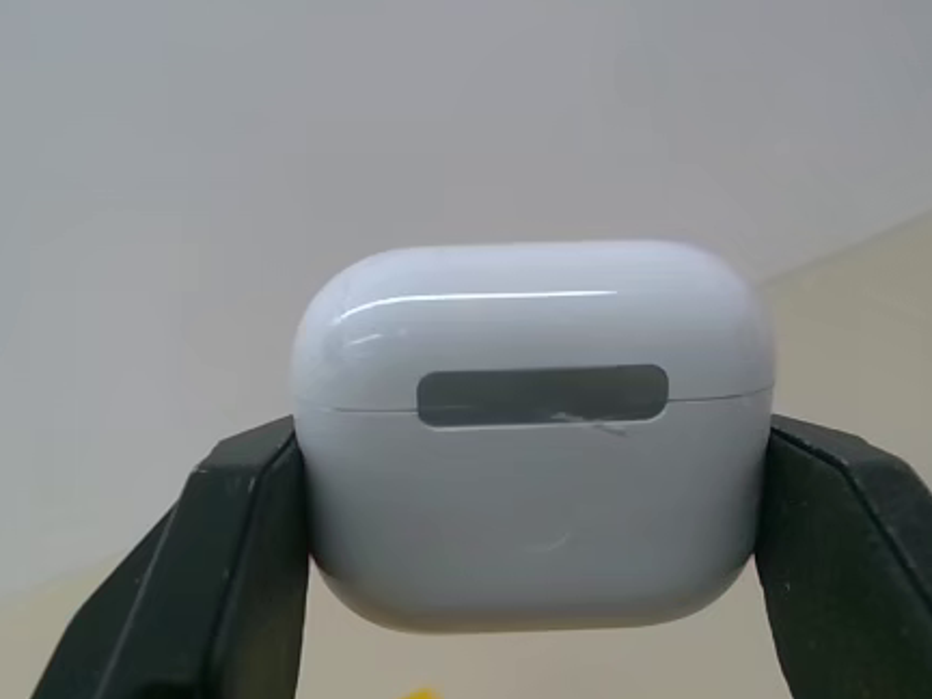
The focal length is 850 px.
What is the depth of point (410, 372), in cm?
8.3
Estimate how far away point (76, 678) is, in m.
0.062
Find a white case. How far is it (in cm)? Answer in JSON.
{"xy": [531, 430], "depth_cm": 8.4}
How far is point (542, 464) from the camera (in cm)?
8.5
